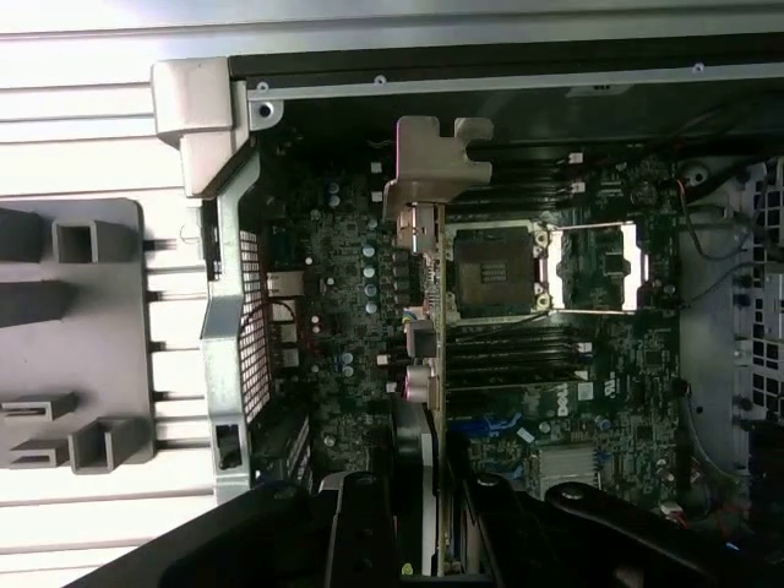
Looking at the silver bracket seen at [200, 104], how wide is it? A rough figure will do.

0.04 meters

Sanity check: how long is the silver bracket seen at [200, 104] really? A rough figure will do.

0.06 meters

